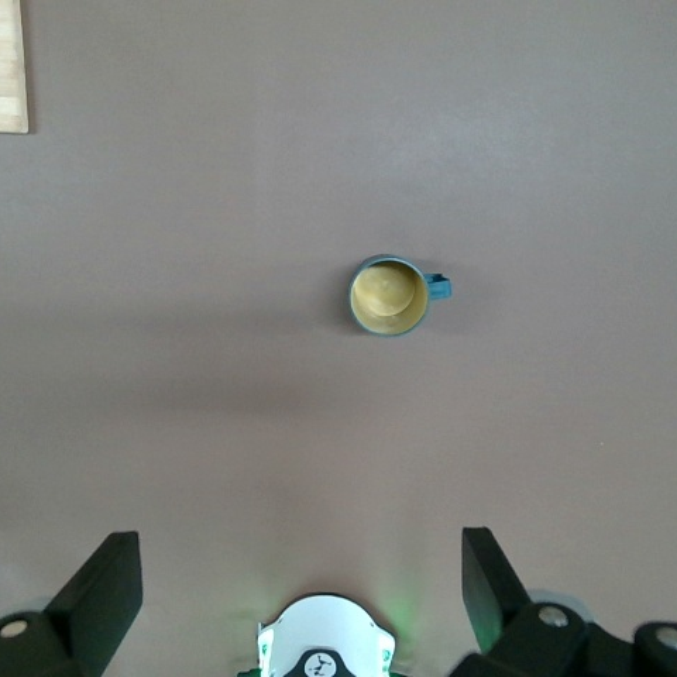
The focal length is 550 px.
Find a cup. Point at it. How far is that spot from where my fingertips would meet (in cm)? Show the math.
Where the fingertips would meet: pixel (301, 539), depth ≈ 16.4 cm
Cup: pixel (392, 292), depth ≈ 64.1 cm
Forward = object depth - fingertip depth = 64.1 - 16.4 = 47.7 cm
Right of the fingertips ≈ 7.5 cm
Down from the fingertips ≈ -11.6 cm
Distance = √(forward² + right² + down²) = √(47.7² + 7.5² + (-11.6)²) = 49.7 cm
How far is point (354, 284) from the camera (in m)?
0.636
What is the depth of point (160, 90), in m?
0.606
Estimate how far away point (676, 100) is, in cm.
58.2
